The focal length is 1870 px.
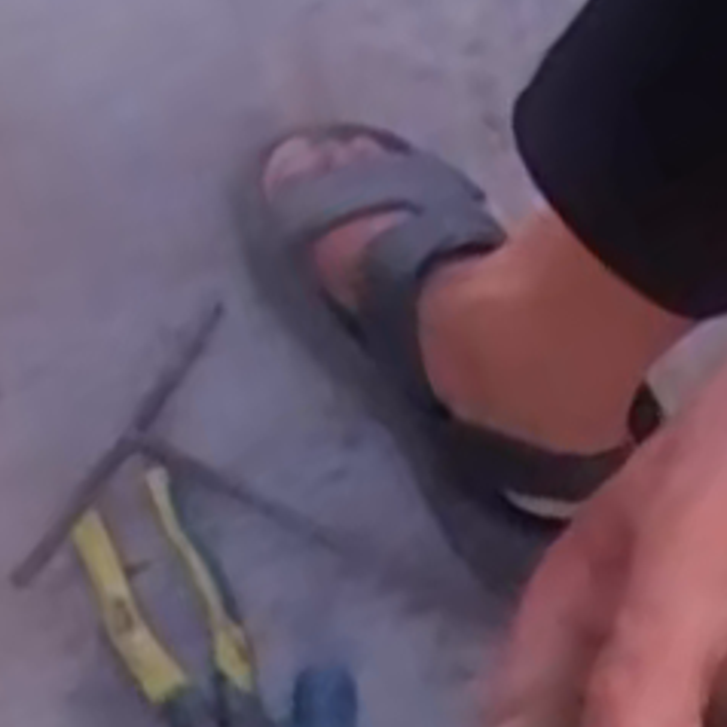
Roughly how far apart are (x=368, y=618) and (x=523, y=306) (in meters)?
0.172

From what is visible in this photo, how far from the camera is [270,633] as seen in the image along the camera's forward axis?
86.5cm

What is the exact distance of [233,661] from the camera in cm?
85.6

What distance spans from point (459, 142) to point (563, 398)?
0.231 metres

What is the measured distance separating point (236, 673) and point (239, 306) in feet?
0.663

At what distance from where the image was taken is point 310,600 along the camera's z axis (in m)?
0.875

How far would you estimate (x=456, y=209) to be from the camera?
932mm

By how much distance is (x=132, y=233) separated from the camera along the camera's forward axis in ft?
3.258

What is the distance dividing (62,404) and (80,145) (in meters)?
0.160

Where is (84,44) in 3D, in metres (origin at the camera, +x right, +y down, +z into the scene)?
(-0.156, -0.179, 1.054)

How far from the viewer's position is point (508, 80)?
107.0cm

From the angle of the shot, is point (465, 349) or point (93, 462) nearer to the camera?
point (465, 349)

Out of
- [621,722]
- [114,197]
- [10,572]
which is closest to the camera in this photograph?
[621,722]

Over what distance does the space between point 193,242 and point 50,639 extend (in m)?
0.229

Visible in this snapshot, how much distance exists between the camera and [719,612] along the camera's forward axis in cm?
36.8

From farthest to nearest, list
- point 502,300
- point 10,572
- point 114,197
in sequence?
1. point 114,197
2. point 10,572
3. point 502,300

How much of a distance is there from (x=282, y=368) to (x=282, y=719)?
18.5 cm

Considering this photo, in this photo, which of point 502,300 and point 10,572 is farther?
point 10,572

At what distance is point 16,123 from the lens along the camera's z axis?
101.4 cm

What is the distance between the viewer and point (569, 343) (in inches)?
31.46

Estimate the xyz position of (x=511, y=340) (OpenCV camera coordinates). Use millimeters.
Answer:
(63, -10, 798)

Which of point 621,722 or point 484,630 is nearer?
point 621,722

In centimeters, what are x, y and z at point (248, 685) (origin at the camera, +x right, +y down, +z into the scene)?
(-5.1, 14.4, 85.4)
